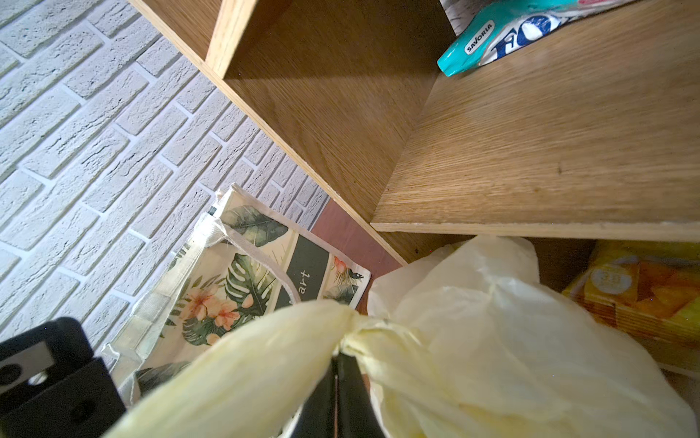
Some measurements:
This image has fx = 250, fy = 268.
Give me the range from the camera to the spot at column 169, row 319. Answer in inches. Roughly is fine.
9 in.
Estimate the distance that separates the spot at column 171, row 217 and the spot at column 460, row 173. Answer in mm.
617 mm
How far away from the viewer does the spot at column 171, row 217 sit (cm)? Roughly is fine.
The spot at column 171, row 217 sits about 57 cm away.
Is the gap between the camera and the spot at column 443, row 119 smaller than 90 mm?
no
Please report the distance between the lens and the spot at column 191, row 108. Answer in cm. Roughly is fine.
I'd estimate 59 cm.
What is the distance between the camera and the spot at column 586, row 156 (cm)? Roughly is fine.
Maybe 12 cm.
